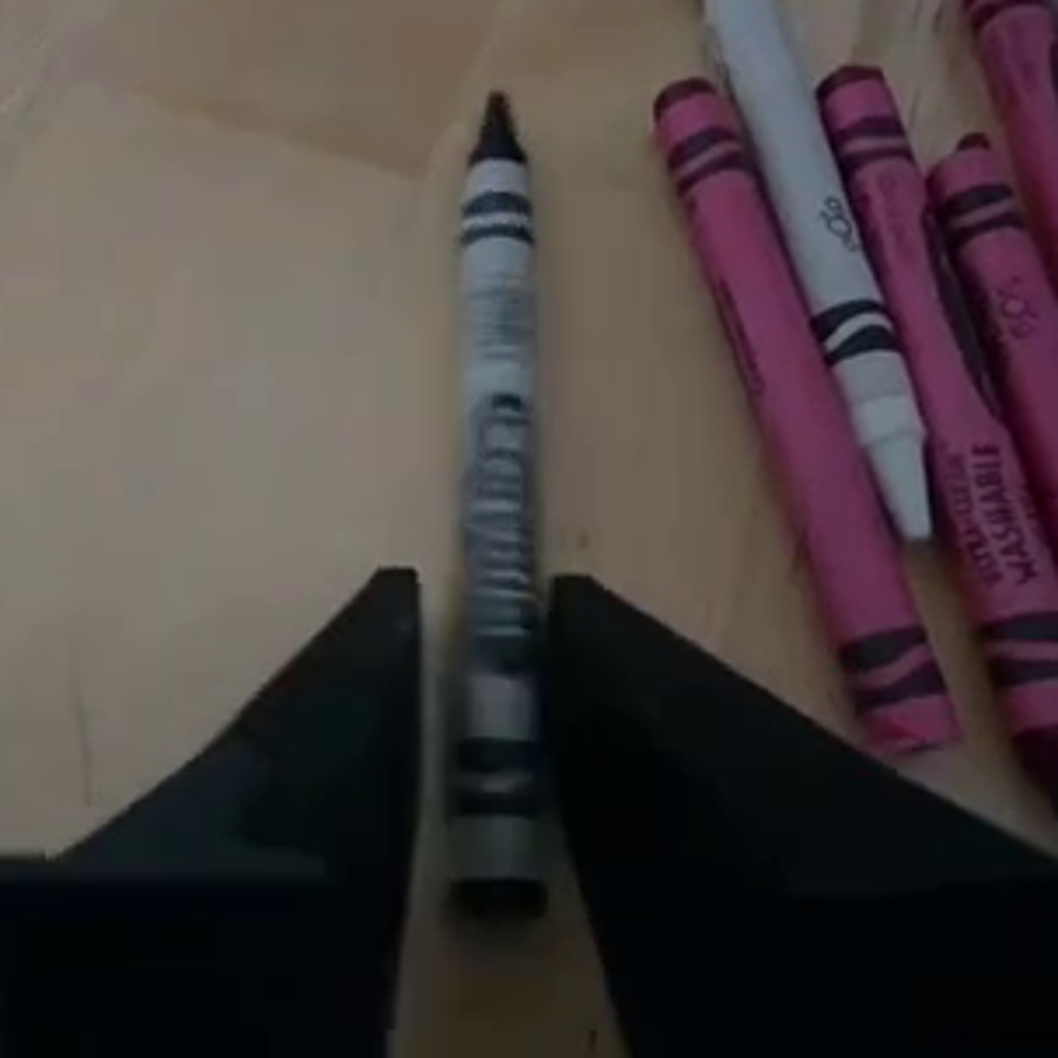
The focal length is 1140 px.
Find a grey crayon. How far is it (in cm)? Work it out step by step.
Position in the image: (490, 466)
Edges: (497, 92), (497, 916)
Apparent span = 916 - 92 = 824 px
Actual span: about 7.8 cm
Distance from the camera = focal length * actual span / apparent span = 1140 * 7.8 / 824 = 10.8 cm
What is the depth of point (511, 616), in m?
0.094
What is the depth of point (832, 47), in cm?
12.1
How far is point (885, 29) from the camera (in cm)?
12.2
